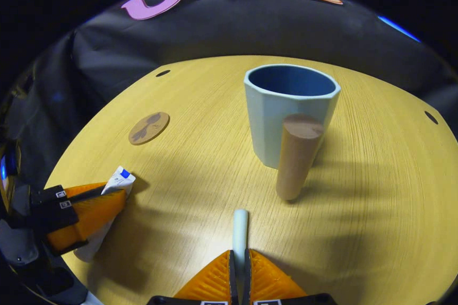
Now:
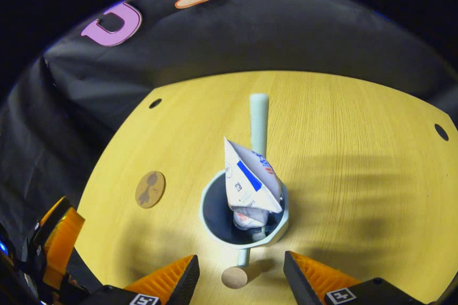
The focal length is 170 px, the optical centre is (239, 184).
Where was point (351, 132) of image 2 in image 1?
[353, 98]
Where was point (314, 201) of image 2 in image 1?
[333, 134]
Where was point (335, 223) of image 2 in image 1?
[357, 154]
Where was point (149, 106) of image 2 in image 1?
[156, 75]
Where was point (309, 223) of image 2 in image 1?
[333, 151]
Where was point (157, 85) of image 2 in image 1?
[165, 62]
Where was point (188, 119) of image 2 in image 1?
[198, 80]
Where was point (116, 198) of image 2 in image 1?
[103, 145]
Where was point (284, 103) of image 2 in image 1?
hidden
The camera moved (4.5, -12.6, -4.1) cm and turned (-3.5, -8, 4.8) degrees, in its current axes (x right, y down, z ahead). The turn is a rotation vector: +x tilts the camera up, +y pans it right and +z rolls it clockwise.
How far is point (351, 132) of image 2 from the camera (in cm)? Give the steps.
In image 1: (353, 98)
Lens distortion: too large to triangulate
Estimated depth ≈ 23.5 cm
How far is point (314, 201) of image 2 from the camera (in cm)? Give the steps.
In image 1: (333, 134)
Lens distortion: too large to triangulate
Estimated depth ≈ 21.4 cm
